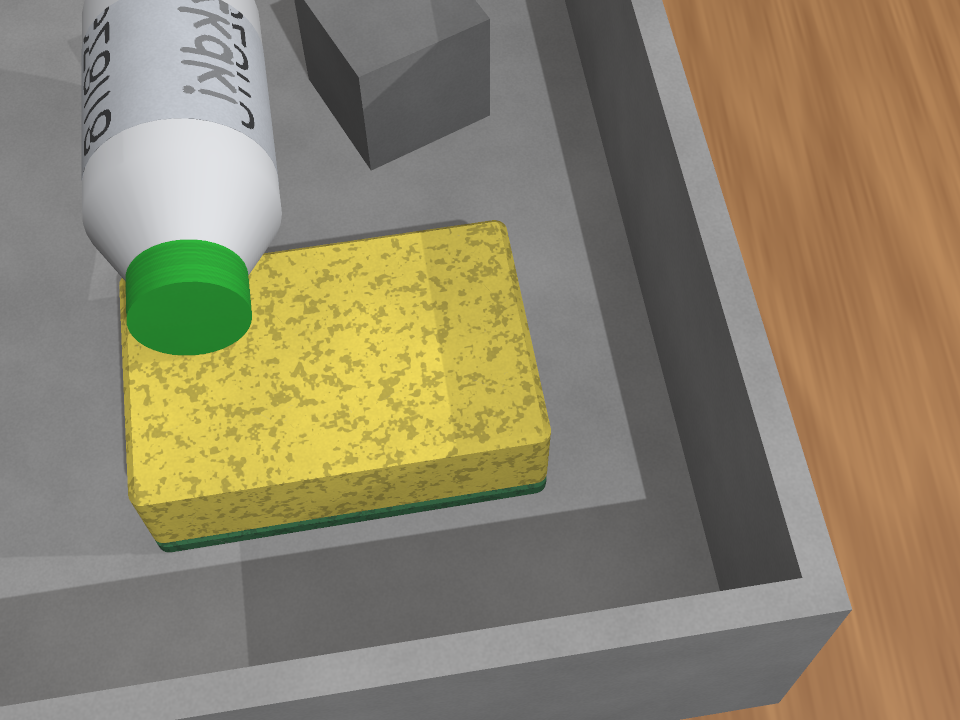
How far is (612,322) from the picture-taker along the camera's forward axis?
0.37 m

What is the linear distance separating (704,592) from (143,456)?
0.482ft

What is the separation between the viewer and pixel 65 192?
39.8 centimetres

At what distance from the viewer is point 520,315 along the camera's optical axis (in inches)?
13.19

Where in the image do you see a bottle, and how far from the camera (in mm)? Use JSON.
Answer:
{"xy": [178, 163], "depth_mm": 311}

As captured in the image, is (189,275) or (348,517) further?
(348,517)

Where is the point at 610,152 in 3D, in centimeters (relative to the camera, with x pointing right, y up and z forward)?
(4.0, 6.4, 39.5)

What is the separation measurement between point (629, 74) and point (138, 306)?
0.15m

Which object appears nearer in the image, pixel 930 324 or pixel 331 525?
pixel 331 525

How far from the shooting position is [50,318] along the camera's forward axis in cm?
37.6

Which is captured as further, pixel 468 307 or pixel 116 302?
pixel 116 302

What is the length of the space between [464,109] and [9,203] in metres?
0.14

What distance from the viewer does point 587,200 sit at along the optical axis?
0.40 metres

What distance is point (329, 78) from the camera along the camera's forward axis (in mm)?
394

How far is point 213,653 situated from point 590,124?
7.84 inches

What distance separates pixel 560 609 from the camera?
1.091ft

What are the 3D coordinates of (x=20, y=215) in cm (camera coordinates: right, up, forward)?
(-14.1, 4.4, 39.4)

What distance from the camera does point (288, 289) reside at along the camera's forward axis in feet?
1.11
